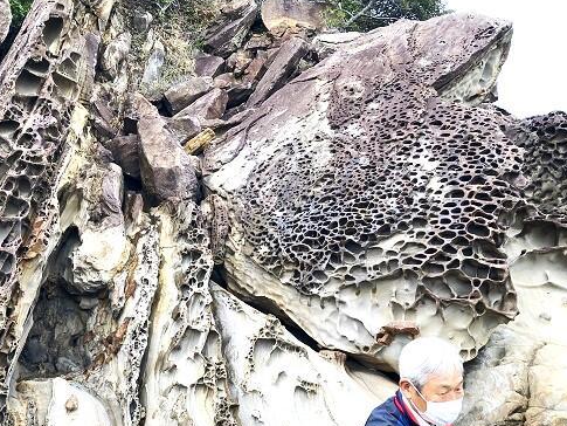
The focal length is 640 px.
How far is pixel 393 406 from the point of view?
233 cm

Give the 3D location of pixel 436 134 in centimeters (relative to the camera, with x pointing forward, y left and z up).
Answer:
(643, -152, 78)

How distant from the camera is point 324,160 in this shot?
6720 mm

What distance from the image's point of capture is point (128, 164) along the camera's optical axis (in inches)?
261

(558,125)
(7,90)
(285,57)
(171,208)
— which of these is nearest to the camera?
(7,90)

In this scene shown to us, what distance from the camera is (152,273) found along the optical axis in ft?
17.8

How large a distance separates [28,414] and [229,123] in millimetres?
4463

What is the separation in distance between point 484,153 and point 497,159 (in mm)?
132

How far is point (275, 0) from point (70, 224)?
250 inches

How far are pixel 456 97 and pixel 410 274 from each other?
9.33 feet

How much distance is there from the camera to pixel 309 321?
5.97m

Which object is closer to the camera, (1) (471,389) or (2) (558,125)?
(1) (471,389)

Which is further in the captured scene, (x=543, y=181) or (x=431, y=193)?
(x=543, y=181)

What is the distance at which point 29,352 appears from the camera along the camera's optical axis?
16.8 feet

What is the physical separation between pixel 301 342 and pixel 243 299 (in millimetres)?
778

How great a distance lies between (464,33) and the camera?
7744mm

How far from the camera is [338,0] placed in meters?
12.4

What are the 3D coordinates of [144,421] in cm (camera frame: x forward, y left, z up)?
(468, 104, -156)

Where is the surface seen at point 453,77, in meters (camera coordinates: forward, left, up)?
(7.43, -1.94, 1.55)

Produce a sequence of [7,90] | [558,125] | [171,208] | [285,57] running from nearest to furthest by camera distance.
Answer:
1. [7,90]
2. [171,208]
3. [558,125]
4. [285,57]

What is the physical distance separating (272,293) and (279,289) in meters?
0.08

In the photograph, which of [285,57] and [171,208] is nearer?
[171,208]

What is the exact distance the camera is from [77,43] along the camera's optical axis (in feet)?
18.8
